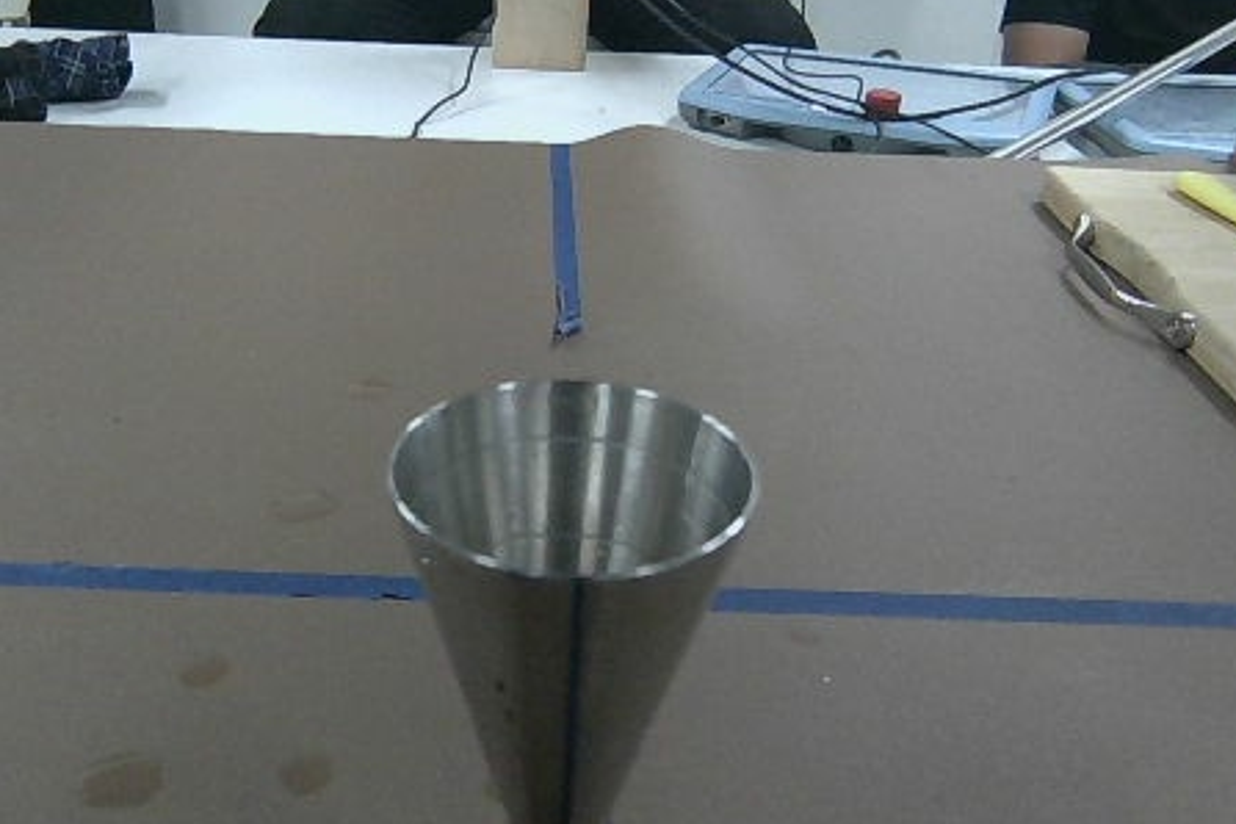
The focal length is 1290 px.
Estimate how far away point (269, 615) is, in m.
0.32
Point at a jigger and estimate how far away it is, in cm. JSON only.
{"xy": [570, 512], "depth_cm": 18.3}
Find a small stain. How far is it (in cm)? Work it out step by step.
Pixel: (123, 778)
Opposite edges: (84, 781), (161, 781)
Size in the image = 161 − 84 = 77 px
Actual size ≈ 1.6 cm
Distance = focal length × actual size / size in the image = 1290 × 1.6 / 77 = 26.8 cm
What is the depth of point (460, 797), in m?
0.27
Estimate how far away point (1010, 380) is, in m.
0.46
